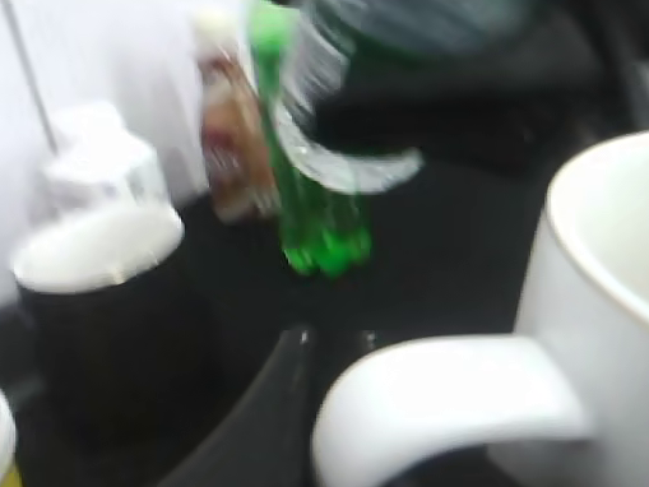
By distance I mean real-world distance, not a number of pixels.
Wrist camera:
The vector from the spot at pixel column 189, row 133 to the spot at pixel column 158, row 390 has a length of 0.310 m.
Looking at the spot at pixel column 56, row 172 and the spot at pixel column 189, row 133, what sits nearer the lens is the spot at pixel column 56, row 172.
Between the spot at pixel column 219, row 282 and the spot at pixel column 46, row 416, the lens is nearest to the spot at pixel column 46, row 416.
